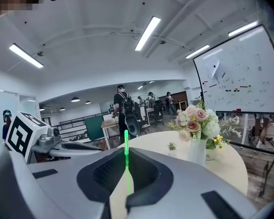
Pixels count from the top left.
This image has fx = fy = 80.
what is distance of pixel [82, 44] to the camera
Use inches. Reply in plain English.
Seen from the camera, pixel [82, 44] lies at a depth of 72 inches.
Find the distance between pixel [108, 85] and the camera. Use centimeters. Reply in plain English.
Pixel [108, 85] appears at a camera distance of 277 centimeters.
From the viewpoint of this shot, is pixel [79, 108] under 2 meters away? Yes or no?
no
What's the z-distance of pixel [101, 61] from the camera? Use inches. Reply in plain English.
From where the picture was taken, pixel [101, 61] is about 102 inches away.
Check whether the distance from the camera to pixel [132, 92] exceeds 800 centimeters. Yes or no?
no
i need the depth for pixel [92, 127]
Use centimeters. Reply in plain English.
In this image, the depth of pixel [92, 127] is roughly 251 centimeters.
